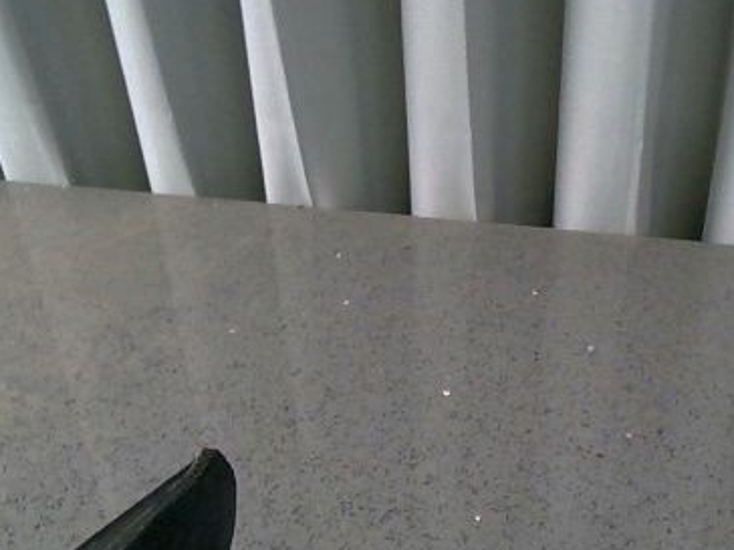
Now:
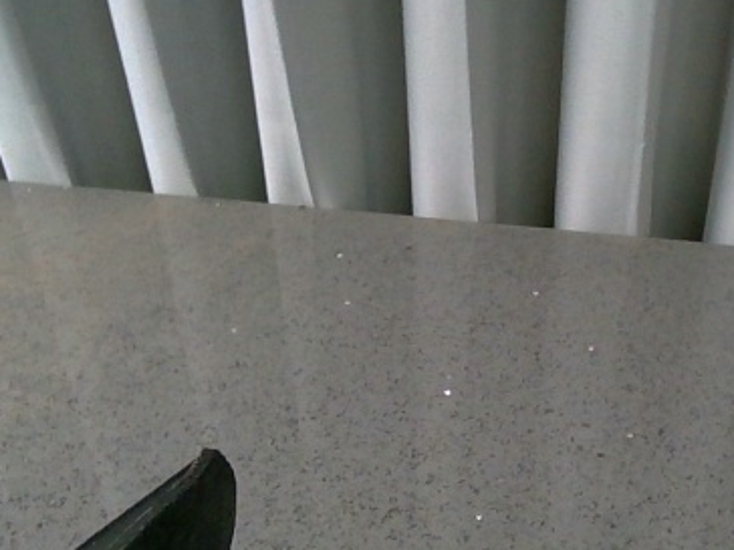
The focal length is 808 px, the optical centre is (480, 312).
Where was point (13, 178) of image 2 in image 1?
[11, 178]
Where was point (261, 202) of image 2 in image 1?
[259, 202]
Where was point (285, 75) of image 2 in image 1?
[283, 75]
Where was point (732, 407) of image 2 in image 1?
[732, 407]
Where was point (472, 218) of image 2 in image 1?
[471, 218]
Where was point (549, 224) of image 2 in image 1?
[548, 223]
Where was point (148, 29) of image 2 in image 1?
[146, 28]
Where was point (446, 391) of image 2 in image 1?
[445, 392]
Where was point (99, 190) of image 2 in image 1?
[97, 190]
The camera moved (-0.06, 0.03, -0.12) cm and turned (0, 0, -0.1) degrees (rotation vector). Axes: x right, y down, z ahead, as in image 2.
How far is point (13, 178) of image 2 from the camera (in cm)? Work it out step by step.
Same point in image 1: (11, 178)
Lens distortion: small
Corrected for the turn = (11, 178) rotated by (0, 0, 0.1) degrees = (11, 177)
Disparity in x = 11 - 13 = -2 px, too small to triangulate
Estimated depth: about 79.9 cm
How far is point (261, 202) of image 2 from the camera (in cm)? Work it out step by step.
Same point in image 1: (259, 202)
Lens distortion: small
Corrected for the turn = (259, 202) rotated by (0, 0, 0.1) degrees = (259, 202)
Disparity in x = 259 - 261 = -2 px, too small to triangulate
Estimated depth: about 77.6 cm
